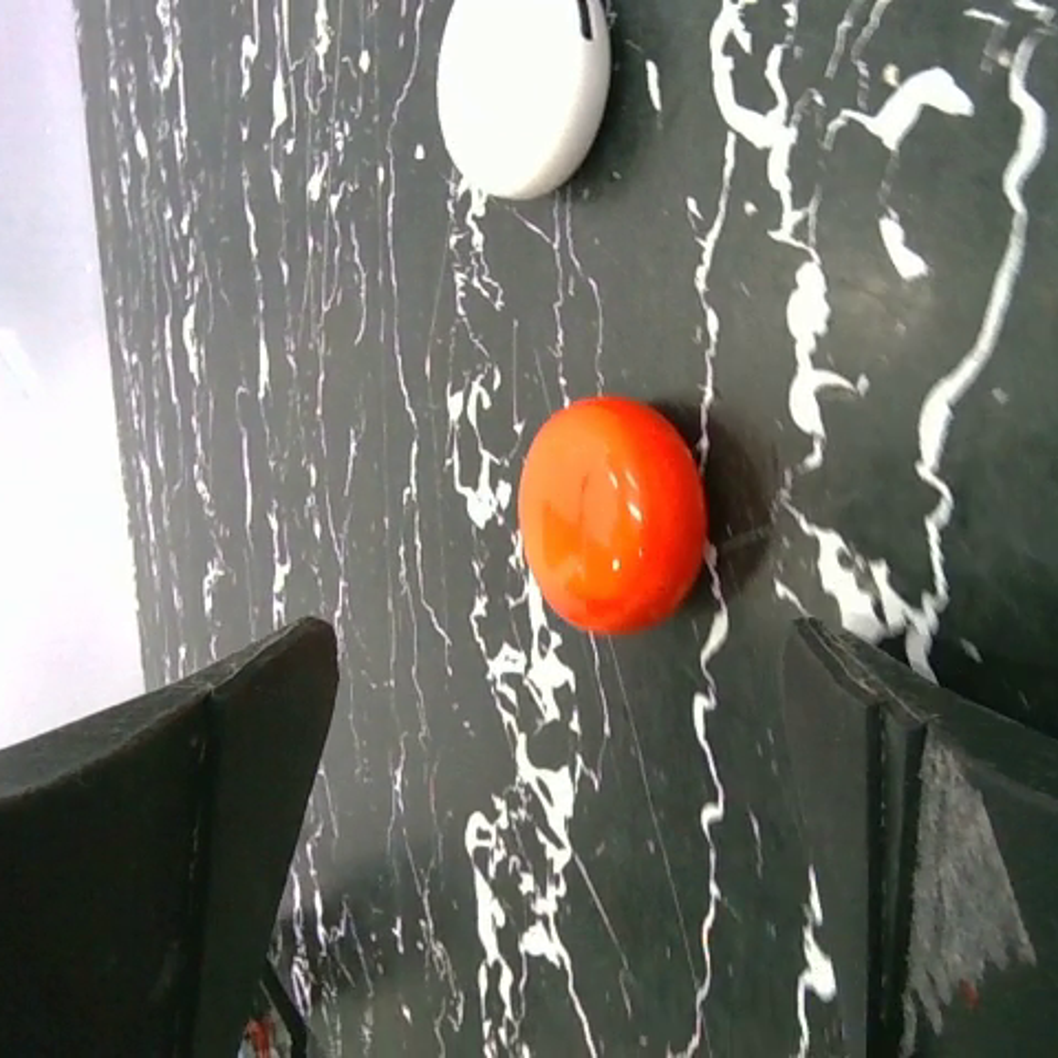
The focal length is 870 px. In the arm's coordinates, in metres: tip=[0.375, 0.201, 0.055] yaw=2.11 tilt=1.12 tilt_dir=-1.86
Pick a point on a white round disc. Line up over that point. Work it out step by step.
White round disc: pixel (523, 65)
Where the gripper would land: (683, 611)
Error right in the image ≈ -0.041 m
Error up in the image ≈ 0.107 m
Image right, in the arm's axes = (cos(yaw), sin(yaw)) = (cos(2.11), sin(2.11)) = (-0.513, 0.858)
Image up, in the arm's axes = (-sin(yaw), cos(yaw)) = (-0.858, -0.513)
Move = error right × image right + error up × image up = -0.041 × (-0.513, 0.858) + 0.107 × (-0.858, -0.513) = (-0.071, -0.090) m
New position = tip + move = (0.375, 0.201) + (-0.071, -0.090) = (0.304, 0.111) m
Length of the move = √((-0.071)² + (-0.090)²) = 0.115 m
Lined up already (within 0.02 m)? 0.115 ≥ 0.02, so no
